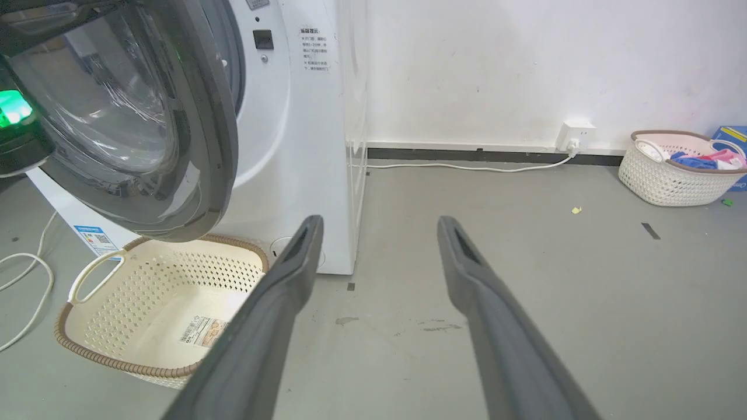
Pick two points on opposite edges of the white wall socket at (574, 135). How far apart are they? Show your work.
Actual size: about 11.3 cm
Edge pixels: (558, 135), (594, 135)
Apparent size = 594 - 558 = 36 px
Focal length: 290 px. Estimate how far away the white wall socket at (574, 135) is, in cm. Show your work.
Depth = focal length * actual size / apparent size = 290 * 11.3 / 36 = 91.0 cm
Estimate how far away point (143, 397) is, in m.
0.465
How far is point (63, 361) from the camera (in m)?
0.504
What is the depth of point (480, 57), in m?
0.817
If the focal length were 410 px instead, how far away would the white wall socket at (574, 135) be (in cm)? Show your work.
Depth = focal length * actual size / apparent size = 410 * 11.3 / 36 = 128.7 cm
